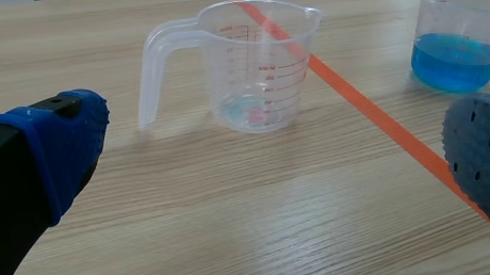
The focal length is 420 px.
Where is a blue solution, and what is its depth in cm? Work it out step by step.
Position in the image: (453, 63)
Opposite edges: (444, 90), (462, 36)
Size in the image = √((462 - 444)² + (90 - 36)²) = 57 px
Actual size ≈ 5.2 cm
Depth = focal length · actual size / size in the image = 420 · 5.2 / 57 = 38.3 cm
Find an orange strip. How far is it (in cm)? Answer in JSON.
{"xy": [420, 151], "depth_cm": 32.5}
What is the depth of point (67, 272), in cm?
22.6
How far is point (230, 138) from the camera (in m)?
0.33
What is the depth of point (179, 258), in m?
0.24
